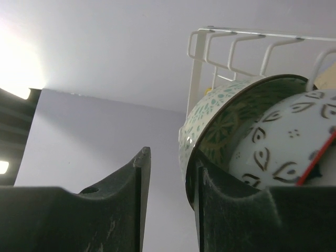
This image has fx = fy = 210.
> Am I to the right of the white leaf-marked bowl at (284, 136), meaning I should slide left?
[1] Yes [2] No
[2] No
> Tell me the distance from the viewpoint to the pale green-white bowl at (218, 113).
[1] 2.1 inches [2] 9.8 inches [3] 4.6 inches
[3] 4.6 inches
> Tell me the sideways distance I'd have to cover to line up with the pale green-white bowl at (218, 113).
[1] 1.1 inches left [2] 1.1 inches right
[2] 1.1 inches right
